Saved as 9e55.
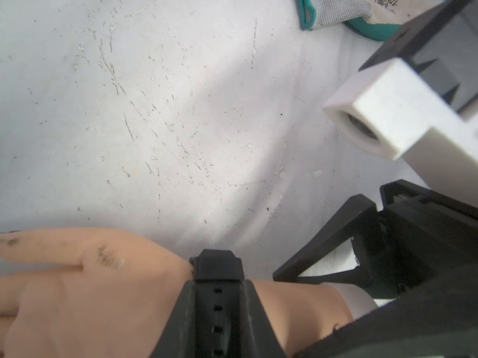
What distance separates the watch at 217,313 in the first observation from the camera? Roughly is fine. 92 mm
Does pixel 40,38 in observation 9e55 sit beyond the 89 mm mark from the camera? Yes
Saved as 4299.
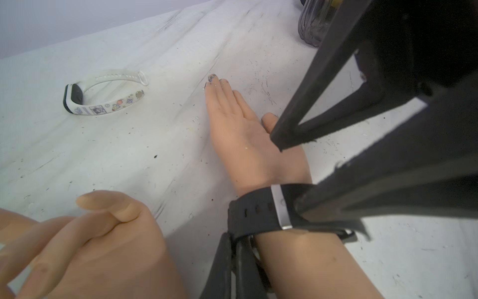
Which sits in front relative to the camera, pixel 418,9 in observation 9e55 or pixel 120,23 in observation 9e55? Pixel 120,23 in observation 9e55
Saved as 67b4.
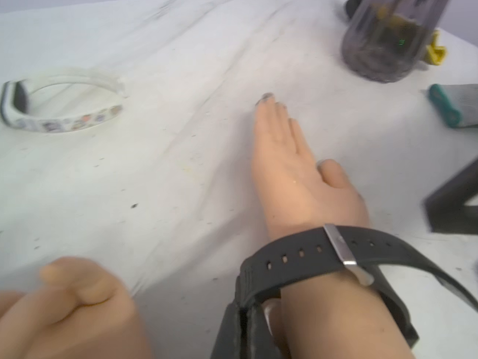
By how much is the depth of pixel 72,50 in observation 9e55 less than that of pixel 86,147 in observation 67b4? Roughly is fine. 63 mm
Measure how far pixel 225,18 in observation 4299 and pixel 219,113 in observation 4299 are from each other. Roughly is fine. 308 mm
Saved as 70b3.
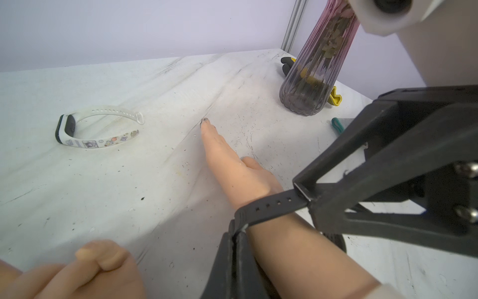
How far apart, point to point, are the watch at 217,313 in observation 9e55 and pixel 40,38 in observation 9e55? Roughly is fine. 218 mm
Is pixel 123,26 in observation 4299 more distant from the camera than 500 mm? No
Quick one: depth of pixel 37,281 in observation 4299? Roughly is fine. 71 mm
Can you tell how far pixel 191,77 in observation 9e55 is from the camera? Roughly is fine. 174 mm
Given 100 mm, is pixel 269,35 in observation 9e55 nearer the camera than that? No
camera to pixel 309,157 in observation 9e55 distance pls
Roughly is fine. 197 mm
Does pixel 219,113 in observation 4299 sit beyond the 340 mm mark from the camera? No
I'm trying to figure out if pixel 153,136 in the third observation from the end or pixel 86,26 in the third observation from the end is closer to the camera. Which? Pixel 153,136 in the third observation from the end
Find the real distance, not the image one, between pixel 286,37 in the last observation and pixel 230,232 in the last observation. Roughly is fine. 780 mm
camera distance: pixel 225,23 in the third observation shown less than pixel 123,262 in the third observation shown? No
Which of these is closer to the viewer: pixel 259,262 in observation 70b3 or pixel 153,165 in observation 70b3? Pixel 259,262 in observation 70b3
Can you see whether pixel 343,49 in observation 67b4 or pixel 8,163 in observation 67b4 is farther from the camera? Pixel 343,49 in observation 67b4
